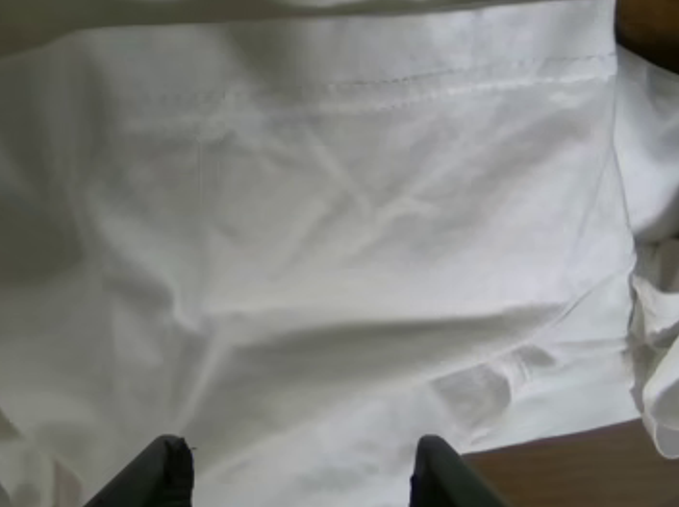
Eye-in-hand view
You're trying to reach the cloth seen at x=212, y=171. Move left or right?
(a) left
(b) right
(a) left
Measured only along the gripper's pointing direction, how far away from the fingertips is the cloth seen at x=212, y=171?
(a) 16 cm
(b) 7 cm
(b) 7 cm
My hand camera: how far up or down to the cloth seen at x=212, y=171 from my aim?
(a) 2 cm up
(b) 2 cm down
(a) 2 cm up
